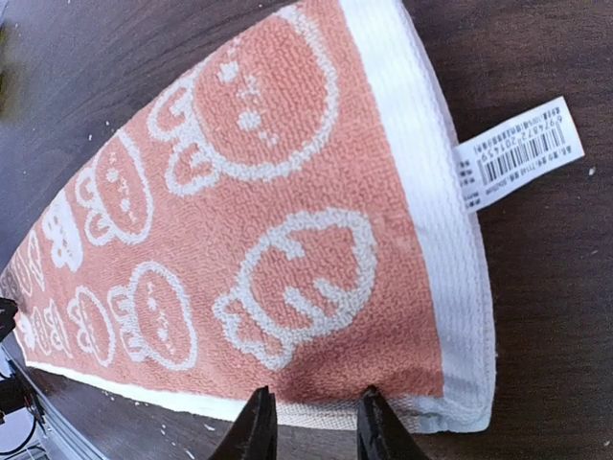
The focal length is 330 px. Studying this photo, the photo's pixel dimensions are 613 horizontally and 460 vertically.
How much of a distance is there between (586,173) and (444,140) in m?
0.040

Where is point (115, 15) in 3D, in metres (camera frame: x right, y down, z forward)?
(-0.110, -0.119, 0.132)

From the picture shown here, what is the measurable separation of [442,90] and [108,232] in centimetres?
14.6

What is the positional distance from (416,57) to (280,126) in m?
0.038

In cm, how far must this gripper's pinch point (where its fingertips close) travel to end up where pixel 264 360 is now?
2.2

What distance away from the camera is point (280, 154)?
0.084 metres

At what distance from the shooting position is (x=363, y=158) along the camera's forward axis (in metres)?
0.075

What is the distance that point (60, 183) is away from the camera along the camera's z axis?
0.570 ft

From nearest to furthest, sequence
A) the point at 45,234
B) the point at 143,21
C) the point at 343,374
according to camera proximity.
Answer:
the point at 343,374
the point at 143,21
the point at 45,234

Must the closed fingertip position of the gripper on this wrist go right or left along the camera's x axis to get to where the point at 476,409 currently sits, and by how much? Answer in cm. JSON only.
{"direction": "right", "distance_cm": 4.4}

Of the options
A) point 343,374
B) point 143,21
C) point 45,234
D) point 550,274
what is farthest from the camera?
point 45,234

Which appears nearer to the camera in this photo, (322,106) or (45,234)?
(322,106)

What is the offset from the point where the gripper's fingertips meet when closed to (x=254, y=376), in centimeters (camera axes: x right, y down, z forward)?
(-2.1, -0.3, 1.2)

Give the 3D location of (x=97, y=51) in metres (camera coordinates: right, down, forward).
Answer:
(-0.125, -0.103, 0.142)

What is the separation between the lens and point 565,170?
62 mm

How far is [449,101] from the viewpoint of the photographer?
0.240 feet

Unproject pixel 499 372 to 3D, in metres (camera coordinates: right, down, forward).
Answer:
(0.053, 0.040, 0.074)

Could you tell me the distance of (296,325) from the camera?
9.3cm

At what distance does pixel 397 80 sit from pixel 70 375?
313 mm

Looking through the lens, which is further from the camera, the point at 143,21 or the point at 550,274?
the point at 143,21

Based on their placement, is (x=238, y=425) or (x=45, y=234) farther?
(x=45, y=234)

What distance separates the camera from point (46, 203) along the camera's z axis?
0.192 metres

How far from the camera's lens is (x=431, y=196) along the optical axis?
6.9 cm

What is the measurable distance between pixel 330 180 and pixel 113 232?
0.356 feet

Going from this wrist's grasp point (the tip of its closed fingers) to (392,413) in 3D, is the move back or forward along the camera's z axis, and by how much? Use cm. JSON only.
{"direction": "back", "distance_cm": 2.0}

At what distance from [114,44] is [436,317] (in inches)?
7.53

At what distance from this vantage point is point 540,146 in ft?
0.202
